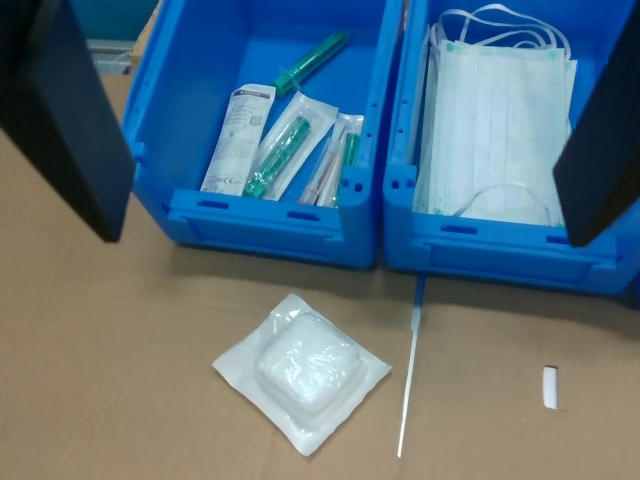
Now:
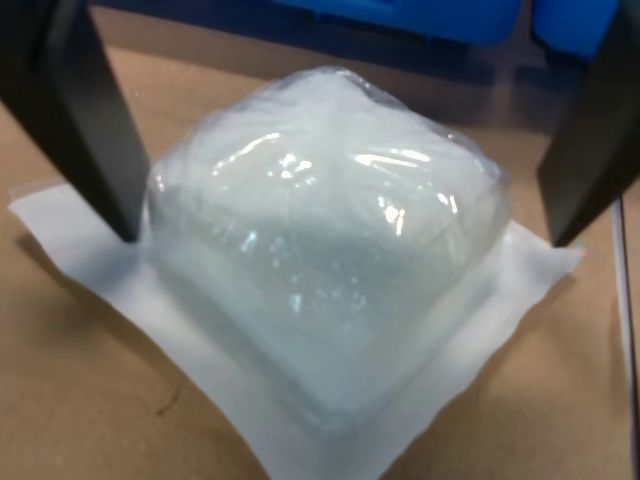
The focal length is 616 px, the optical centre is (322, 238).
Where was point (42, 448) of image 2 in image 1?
[241, 446]
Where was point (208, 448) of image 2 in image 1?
[283, 441]
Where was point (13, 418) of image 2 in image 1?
[231, 439]
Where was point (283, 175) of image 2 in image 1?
[292, 366]
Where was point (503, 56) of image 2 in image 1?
[380, 250]
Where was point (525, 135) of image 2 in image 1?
[383, 300]
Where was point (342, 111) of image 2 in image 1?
[307, 337]
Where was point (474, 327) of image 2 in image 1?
[354, 396]
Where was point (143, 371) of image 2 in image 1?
[261, 420]
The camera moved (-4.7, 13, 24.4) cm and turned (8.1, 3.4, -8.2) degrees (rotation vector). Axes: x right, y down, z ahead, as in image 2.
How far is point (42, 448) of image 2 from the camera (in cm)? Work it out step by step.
Same point in image 1: (241, 446)
Lens distortion: small
Corrected for the turn = (241, 446) rotated by (-8.1, -3.4, 8.2) degrees = (160, 534)
Shift in x = 160 - 42 = 118 px
Pixels from centre = 160 - 322 = -162 px
Depth = (focal length × move right - pixels from centre × move ahead) / shift = (616 × (-4.7) - (-162) × 24.4) / 118 = (-2895.2 - (-3952.8)) / 118 = 1057.6 / 118 = 9.0 cm
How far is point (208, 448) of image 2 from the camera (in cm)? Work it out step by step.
Same point in image 1: (283, 441)
Lens distortion: small
Corrected for the turn = (283, 441) rotated by (-8.1, -3.4, 8.2) degrees = (206, 533)
Shift in y = 533 - 448 = 85 px
Pixels from centre = 533 - 238 = 295 px
Depth = (focal length × move down - pixels from centre × move ahead) / shift = (616 × 13 - 295 × 24.4) / 85 = (8008 - 7198) / 85 = 810 / 85 = 9.5 cm
